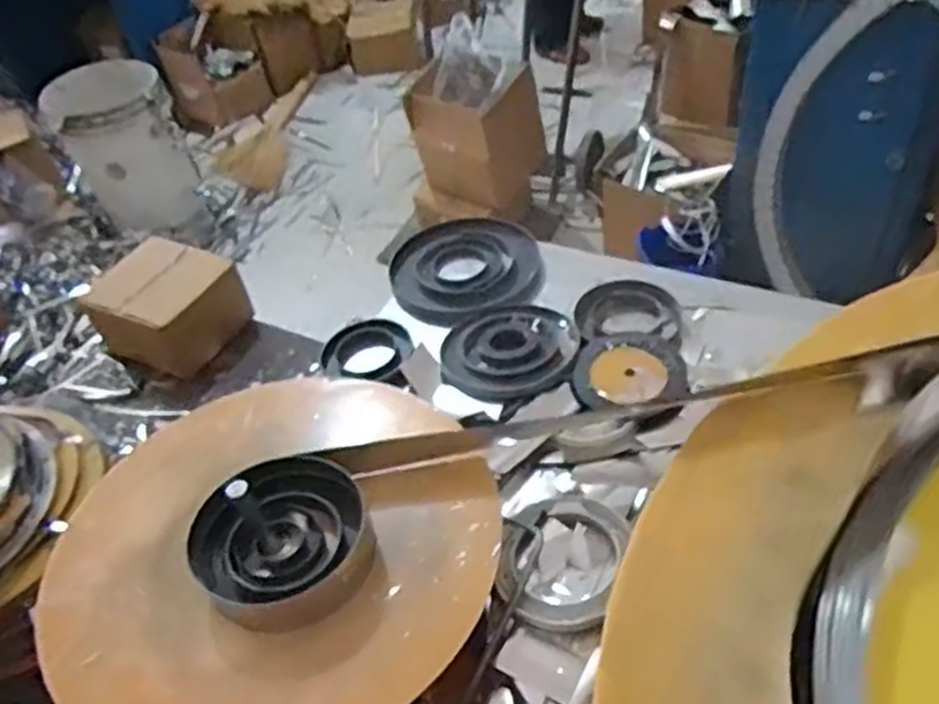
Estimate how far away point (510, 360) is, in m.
0.889
